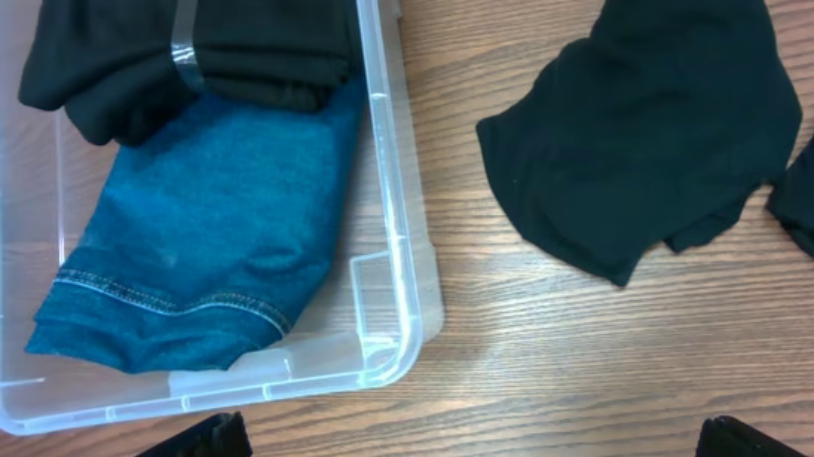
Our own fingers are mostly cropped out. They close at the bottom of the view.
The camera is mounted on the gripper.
Which way should the end effector shift to line up with the container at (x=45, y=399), left or right? -> left
